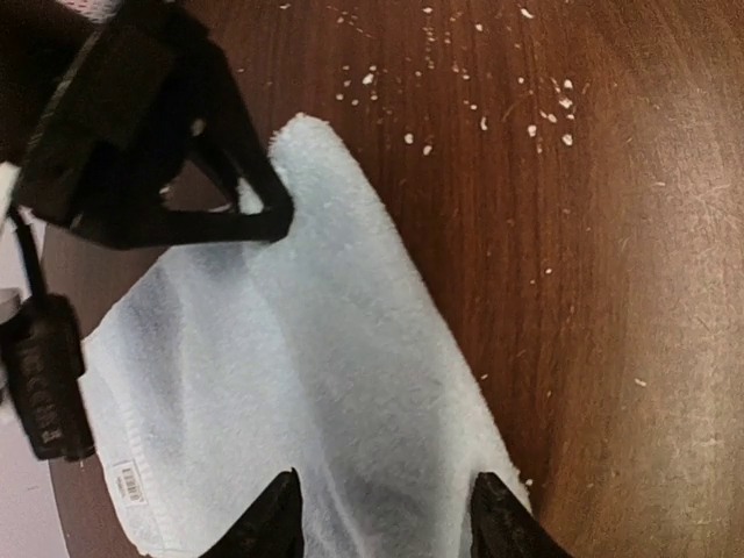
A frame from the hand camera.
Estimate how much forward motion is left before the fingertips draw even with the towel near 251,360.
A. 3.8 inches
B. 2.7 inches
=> B
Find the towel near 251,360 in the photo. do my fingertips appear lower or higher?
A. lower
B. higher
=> A
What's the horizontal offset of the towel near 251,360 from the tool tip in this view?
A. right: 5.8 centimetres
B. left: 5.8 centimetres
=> B
